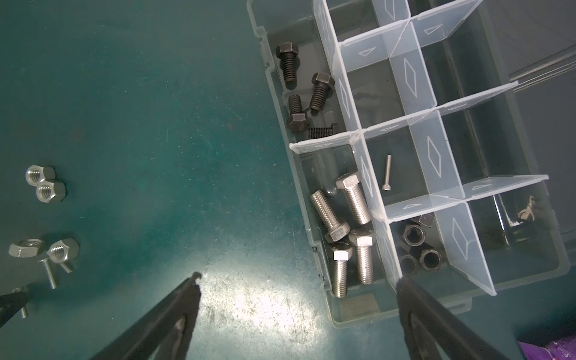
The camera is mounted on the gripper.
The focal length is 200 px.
Prompt: Which way would a fan aimed from the nut at 55,191 at the thin silver screw at 388,158 push the air, right or left as seen by the camera?
Response: right

Prompt: Looking from the camera, should the label 'the thin silver screw at 388,158 is on the left of the nut at 55,191' be rejected?
Response: yes

